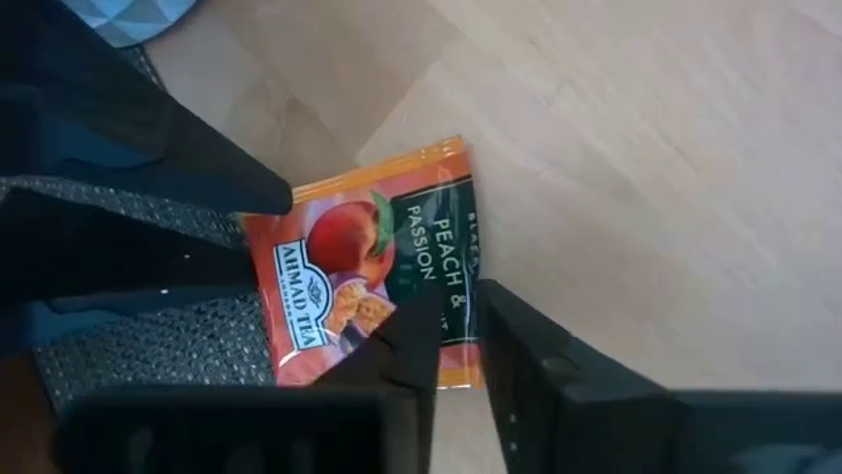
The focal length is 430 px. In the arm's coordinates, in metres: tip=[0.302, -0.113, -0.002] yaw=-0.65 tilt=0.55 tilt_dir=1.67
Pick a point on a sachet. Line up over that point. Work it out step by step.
Sachet: pixel (357, 275)
Spot straight below the gripper: (461, 311)
Gap right in the image ~ -0.027 m
Gap up in the image ~ 0.008 m
Image right, in the arm's axes = (cos(yaw), sin(yaw)) = (cos(-0.65), sin(-0.65)) = (0.796, -0.605)
Image up, in the arm's axes = (-sin(yaw), cos(yaw)) = (0.605, 0.796)
Move = gap right * image right + gap up * image up = -0.027 * (0.796, -0.605) + 0.008 * (0.605, 0.796) = (-0.017, 0.023) m
Target = tip + move = (0.302, -0.113) + (-0.017, 0.023) = (0.285, -0.090) m
Distance to move = sqrt((-0.017)**2 + 0.023**2) = 0.029 m
Already lined up (within 0.02 m)? 0.029 >= 0.02, so no
